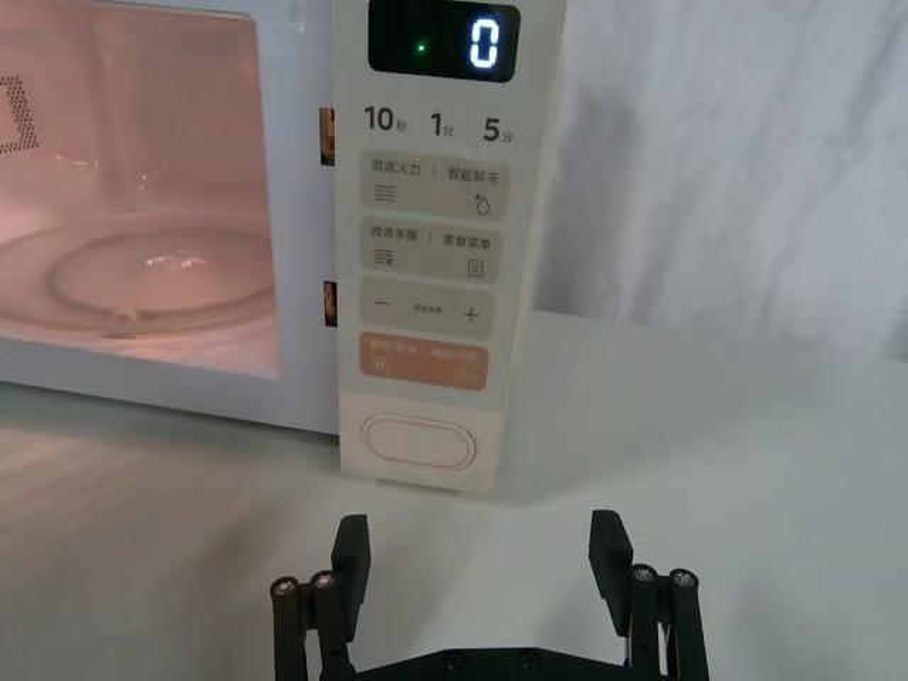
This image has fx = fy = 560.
| the button len | 58 mm |
| distance the button located at (416,444) to the display located at (483,43) | 179 mm |
| measured depth of the display | 193 mm |
